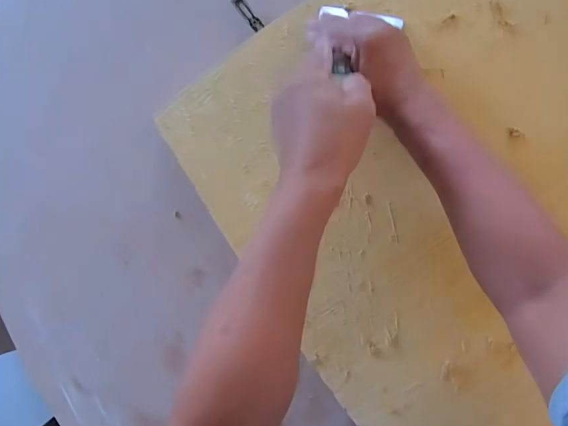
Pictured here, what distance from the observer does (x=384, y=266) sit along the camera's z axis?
44.9cm

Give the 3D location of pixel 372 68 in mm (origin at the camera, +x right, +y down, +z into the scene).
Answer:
(81, -136, 360)

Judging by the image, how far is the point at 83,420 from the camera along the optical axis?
0.564 metres

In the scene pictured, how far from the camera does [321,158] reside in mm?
297

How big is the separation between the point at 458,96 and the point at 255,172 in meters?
0.251

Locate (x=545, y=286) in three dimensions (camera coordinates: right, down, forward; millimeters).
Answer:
(194, 55, 257)

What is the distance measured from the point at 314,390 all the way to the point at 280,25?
45.4 centimetres

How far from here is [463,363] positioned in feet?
1.406

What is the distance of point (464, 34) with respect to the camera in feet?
1.366

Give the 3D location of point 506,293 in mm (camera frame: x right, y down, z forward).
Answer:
(179, 65, 291)

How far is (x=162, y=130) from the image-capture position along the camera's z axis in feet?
1.649

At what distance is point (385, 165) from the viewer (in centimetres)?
44.6

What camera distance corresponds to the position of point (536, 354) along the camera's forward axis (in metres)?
0.249

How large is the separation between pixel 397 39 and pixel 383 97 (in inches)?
2.50

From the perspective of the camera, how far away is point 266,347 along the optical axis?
28.1 centimetres
